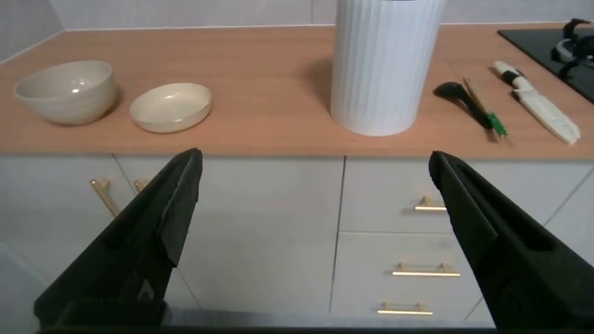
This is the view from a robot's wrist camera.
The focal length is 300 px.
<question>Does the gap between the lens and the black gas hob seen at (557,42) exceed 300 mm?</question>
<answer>yes</answer>
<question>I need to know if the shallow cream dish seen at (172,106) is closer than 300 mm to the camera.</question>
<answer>no</answer>
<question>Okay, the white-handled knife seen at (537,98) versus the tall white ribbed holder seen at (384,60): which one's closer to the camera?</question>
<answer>tall white ribbed holder</answer>
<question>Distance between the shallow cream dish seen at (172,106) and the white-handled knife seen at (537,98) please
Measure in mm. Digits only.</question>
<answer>619</answer>
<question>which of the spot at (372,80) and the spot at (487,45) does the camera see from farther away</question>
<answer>spot at (487,45)</answer>
